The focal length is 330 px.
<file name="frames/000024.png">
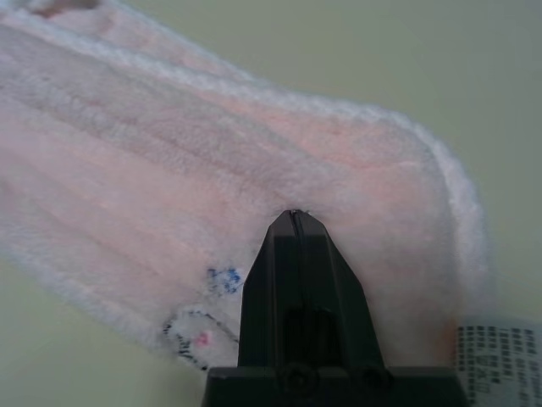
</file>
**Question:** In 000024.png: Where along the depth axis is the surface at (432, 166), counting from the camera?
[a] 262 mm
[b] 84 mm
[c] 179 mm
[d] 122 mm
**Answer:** [c] 179 mm

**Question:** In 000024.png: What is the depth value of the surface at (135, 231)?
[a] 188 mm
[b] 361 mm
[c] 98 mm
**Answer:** [a] 188 mm

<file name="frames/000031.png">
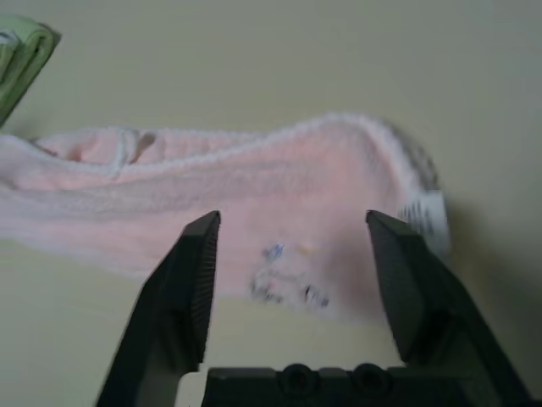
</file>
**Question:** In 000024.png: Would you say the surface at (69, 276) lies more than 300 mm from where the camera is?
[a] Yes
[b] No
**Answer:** [b] No

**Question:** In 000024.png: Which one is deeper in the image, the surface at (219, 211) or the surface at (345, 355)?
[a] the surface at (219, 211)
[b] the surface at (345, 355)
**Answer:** [a] the surface at (219, 211)

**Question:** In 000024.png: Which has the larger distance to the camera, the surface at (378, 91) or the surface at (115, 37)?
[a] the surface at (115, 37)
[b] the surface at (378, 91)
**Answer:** [a] the surface at (115, 37)

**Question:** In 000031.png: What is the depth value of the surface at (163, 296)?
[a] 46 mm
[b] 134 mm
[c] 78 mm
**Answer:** [c] 78 mm

